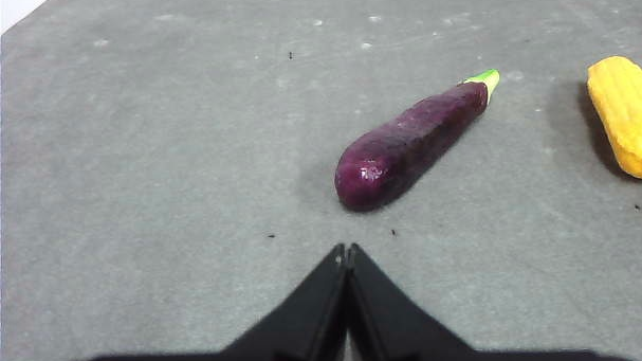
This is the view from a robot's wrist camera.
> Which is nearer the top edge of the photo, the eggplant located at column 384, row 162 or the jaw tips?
the eggplant located at column 384, row 162
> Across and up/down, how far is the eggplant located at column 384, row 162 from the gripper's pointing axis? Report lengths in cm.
right: 2.2 centimeters; down: 2.4 centimeters
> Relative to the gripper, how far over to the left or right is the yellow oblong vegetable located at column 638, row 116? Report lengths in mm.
right: 179 millimeters
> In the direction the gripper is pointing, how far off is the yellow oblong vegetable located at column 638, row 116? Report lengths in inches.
~6.8 inches
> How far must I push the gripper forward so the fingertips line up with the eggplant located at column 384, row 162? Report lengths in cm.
~14.0 centimeters
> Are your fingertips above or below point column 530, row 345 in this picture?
above
